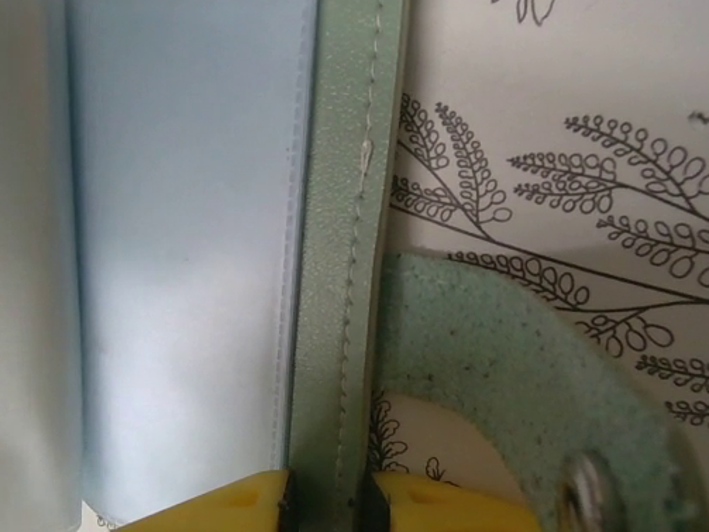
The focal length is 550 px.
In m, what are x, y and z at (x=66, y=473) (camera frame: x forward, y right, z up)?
(0.110, -0.060, -0.043)

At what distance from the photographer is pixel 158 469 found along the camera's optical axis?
10.3 cm

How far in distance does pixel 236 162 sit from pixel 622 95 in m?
0.052

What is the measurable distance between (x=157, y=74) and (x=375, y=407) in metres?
0.062

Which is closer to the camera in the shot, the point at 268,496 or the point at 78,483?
the point at 268,496

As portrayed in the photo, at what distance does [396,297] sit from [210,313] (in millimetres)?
31

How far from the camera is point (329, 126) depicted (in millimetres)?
76

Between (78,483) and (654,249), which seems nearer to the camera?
(654,249)

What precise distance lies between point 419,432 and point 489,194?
38 mm

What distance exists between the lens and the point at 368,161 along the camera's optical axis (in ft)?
0.245

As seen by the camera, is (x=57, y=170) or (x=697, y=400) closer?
(x=697, y=400)

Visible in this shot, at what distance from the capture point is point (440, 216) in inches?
3.03

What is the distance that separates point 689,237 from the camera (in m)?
0.066

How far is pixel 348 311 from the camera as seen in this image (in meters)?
0.080

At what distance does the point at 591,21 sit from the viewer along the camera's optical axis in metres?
0.066

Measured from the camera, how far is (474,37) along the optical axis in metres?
0.071

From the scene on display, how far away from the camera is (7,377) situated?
0.316ft

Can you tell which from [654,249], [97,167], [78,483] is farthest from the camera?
[78,483]

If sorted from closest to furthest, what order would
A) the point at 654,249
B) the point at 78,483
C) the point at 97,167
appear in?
the point at 654,249, the point at 97,167, the point at 78,483

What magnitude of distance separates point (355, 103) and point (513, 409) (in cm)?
4.5

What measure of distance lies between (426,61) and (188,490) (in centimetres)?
8.5

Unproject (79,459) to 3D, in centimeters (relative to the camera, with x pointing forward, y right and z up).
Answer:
(11.1, -5.8, -4.1)

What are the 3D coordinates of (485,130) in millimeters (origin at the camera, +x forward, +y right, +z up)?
(73, 17, 17)
